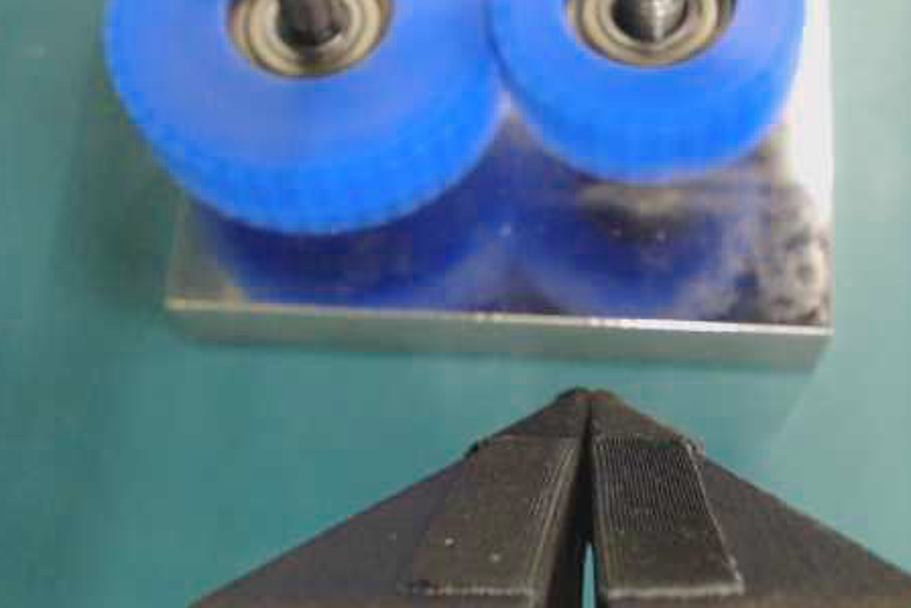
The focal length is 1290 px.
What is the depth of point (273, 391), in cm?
29.7
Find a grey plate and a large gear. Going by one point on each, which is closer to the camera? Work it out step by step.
Grey plate: at (501, 330), depth ≈ 28.5 cm
Large gear: at (301, 59), depth ≈ 25.8 cm
Compare the depths: 25.8 < 28.5
Answer: large gear
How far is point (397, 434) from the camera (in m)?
0.29
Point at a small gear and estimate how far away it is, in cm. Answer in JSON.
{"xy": [653, 25], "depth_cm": 24.3}
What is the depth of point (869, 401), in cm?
29.8
